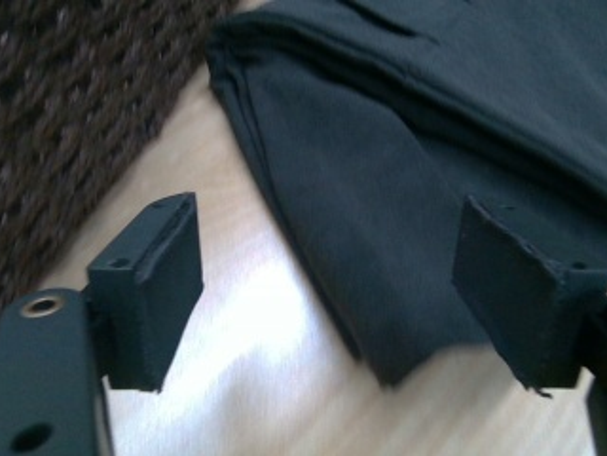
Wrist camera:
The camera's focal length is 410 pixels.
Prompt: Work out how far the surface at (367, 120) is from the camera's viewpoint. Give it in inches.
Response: around 8.3 inches

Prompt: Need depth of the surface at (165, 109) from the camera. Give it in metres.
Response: around 0.214 metres

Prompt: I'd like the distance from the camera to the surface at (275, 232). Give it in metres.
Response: around 0.190 metres

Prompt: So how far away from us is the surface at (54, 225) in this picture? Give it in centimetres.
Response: around 16.6 centimetres

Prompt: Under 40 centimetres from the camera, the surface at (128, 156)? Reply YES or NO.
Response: YES

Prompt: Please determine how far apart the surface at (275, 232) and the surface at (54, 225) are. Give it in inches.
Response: around 3.6 inches

